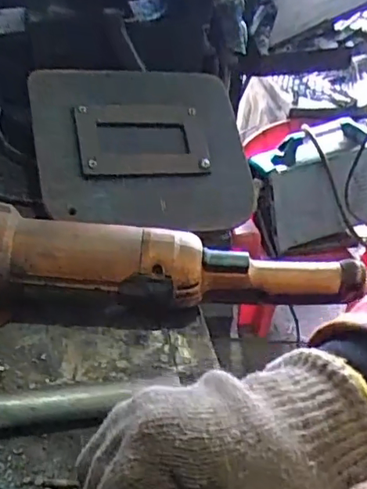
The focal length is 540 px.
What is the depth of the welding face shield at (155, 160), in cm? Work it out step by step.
Edge pixels: (34, 153), (244, 154)
Physical size: about 21.3 cm
Size in the image = sqrt((244 - 34)^2 + (154 - 153)^2) = 210 px
Distance = focal length * physical size / size in the image = 540 * 21.3 / 210 = 54.8 cm
